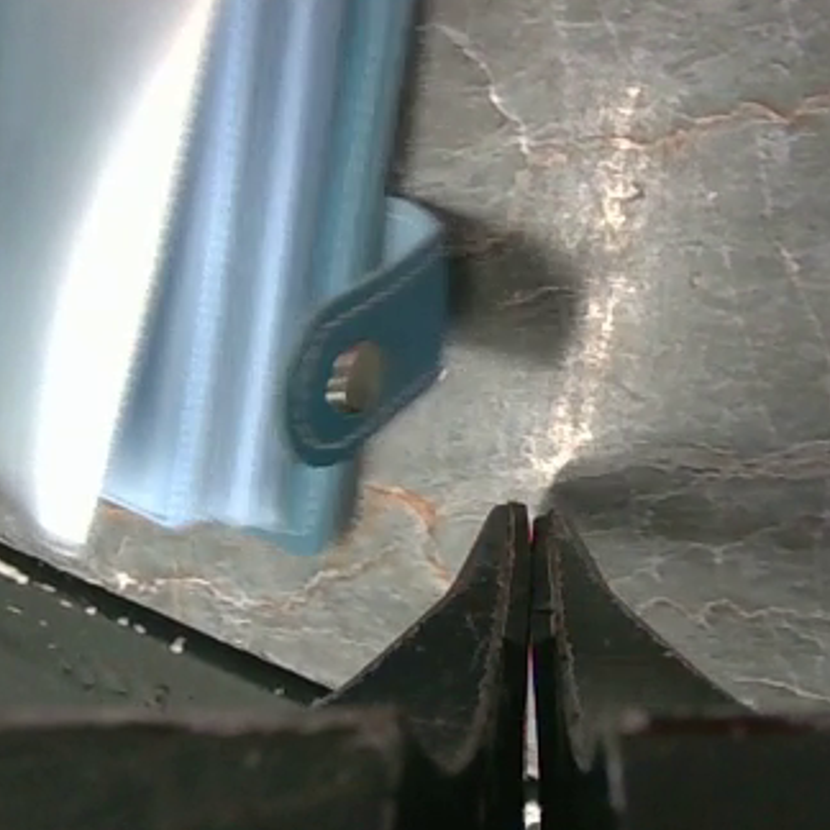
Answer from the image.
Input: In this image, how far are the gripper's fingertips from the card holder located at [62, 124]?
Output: 3.7 in.
